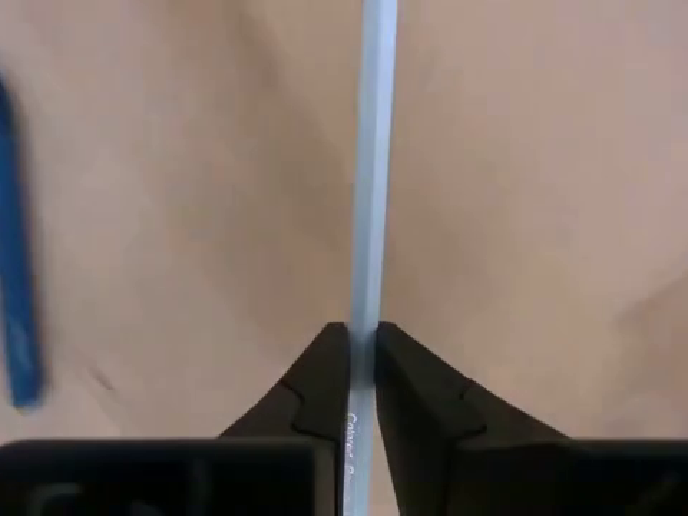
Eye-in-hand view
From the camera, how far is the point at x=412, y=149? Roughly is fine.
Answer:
12 centimeters
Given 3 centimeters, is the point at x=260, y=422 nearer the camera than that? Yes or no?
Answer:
no
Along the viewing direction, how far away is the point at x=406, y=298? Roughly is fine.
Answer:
13 centimeters
